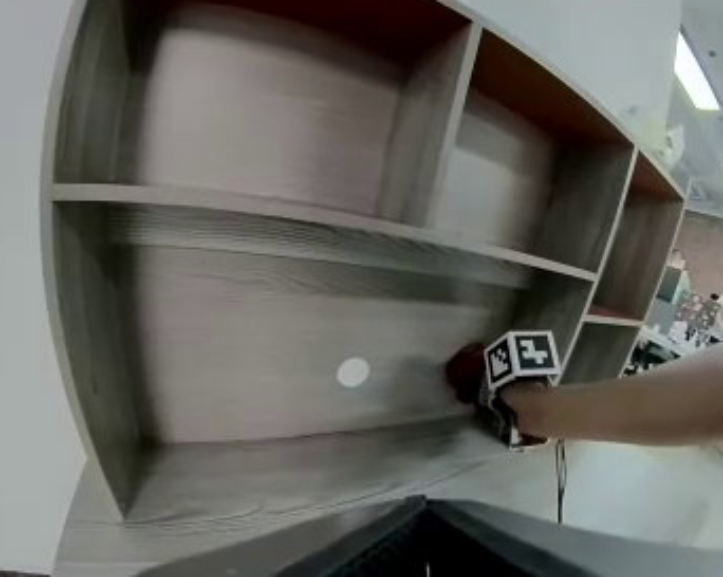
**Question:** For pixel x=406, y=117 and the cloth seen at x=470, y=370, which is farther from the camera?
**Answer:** The cloth seen at x=470, y=370, I'd say.

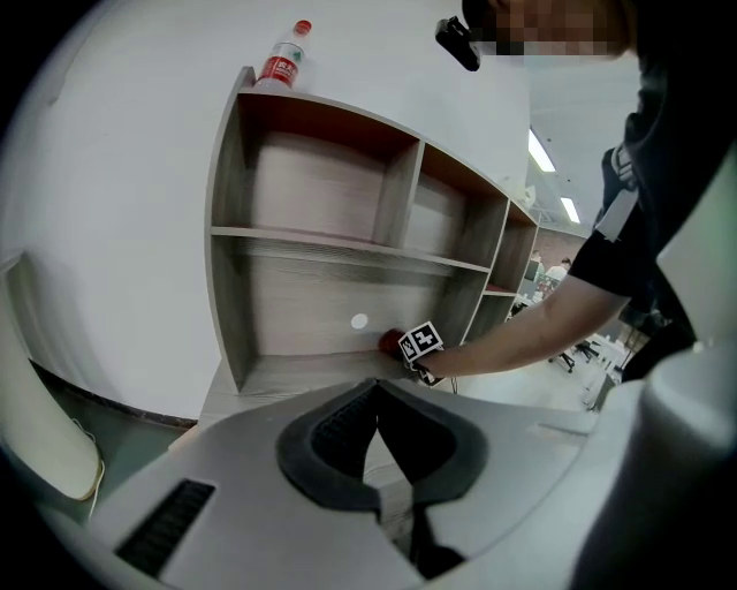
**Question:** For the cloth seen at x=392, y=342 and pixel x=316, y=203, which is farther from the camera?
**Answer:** The cloth seen at x=392, y=342, I'd say.

